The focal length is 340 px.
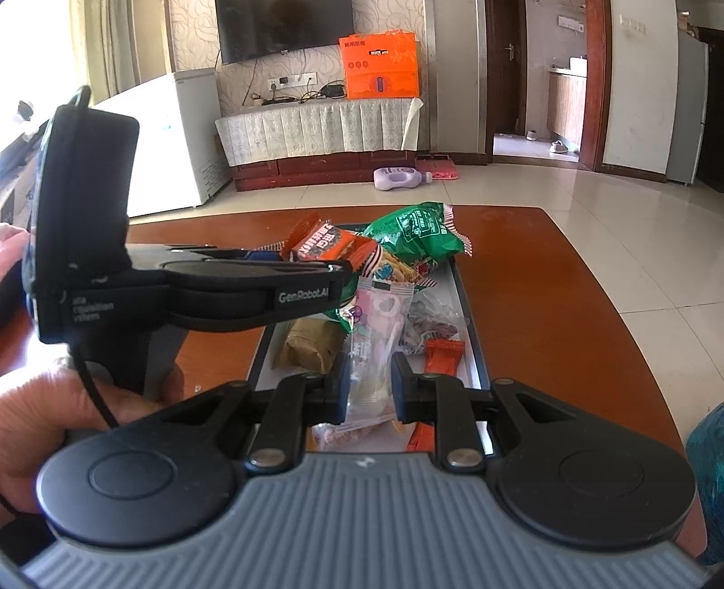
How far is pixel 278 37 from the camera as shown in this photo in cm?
166.6

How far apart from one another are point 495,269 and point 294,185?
1797 millimetres

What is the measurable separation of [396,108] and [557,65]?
7.923ft

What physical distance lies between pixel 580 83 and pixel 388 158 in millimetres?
2030

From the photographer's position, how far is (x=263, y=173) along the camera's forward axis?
1929 millimetres

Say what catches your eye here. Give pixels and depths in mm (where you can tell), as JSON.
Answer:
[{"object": "tray", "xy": [471, 345], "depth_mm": 248}, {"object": "clear pouch", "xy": [373, 358]}]

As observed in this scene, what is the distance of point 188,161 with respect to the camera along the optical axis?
1655 mm

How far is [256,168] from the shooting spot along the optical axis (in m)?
1.91

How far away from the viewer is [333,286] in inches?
5.68

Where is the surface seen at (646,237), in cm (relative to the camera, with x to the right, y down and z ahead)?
(140.7, -21.1, 126.7)

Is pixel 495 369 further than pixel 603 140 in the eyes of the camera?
No

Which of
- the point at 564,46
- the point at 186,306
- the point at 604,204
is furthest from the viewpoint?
the point at 564,46

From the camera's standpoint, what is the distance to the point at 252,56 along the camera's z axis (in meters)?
1.74

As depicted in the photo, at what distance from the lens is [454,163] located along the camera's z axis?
2.13 meters

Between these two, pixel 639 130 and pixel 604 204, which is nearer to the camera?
pixel 604 204

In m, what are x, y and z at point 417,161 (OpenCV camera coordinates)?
(0.297, -0.752, 2.036)

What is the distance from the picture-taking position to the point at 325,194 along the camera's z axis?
181.1 centimetres

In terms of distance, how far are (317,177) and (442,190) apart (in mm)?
744
